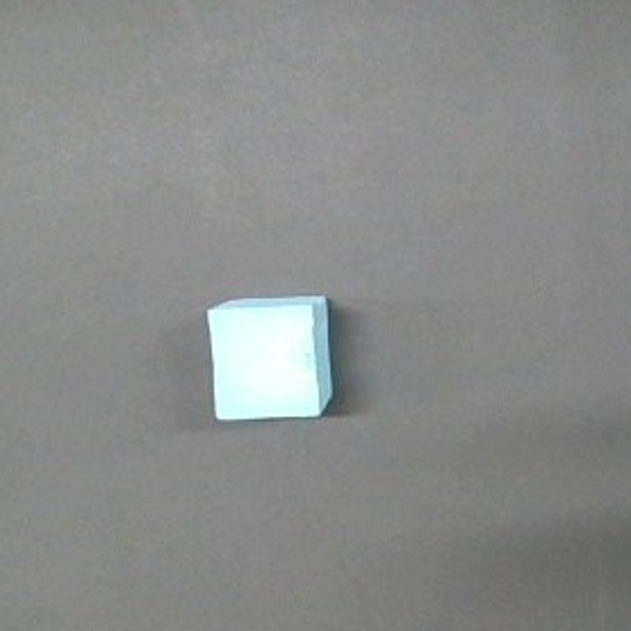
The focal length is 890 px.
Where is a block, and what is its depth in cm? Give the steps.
Location: (267, 340)
Edge pixels: (267, 300), (273, 418)
Apparent span = sqrt((273 - 267)^2 + (418 - 300)^2) = 118 px
Actual span ≈ 6.5 cm
Distance from the camera = focal length * actual span / apparent span = 890 * 6.5 / 118 = 49.0 cm
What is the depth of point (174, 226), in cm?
52.8
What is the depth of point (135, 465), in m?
0.563
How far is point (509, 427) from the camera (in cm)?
55.4
